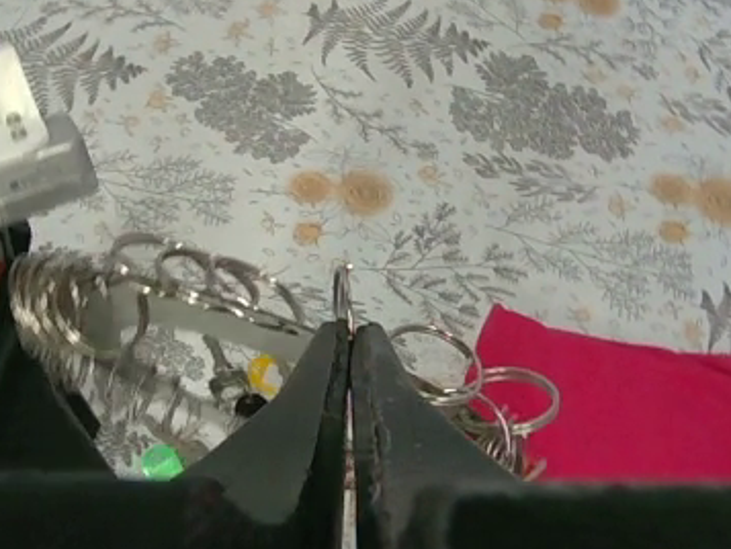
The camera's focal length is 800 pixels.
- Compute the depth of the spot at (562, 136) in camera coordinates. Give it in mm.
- That's 636 mm.
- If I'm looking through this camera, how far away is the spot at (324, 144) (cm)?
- Looks like 61.1 cm.
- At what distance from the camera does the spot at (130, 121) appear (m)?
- Roughly 0.603 m.
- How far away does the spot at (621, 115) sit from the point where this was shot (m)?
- Its depth is about 0.652 m.
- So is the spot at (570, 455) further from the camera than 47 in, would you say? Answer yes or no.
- no
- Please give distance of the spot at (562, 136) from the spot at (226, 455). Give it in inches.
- Straight line: 23.2 in.
